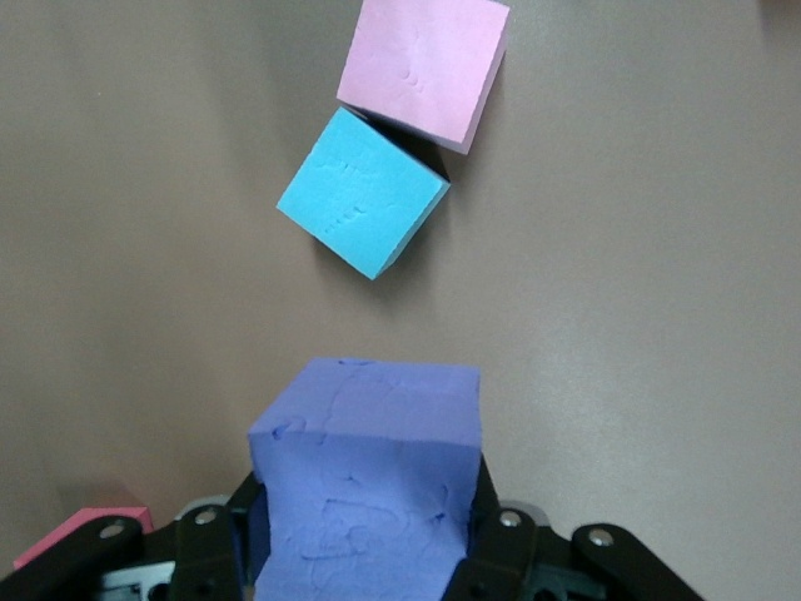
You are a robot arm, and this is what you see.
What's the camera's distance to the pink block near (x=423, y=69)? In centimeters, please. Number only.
21
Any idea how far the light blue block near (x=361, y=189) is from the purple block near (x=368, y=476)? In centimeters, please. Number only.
15
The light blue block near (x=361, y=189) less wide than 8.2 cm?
Yes
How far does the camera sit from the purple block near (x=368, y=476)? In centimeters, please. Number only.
12
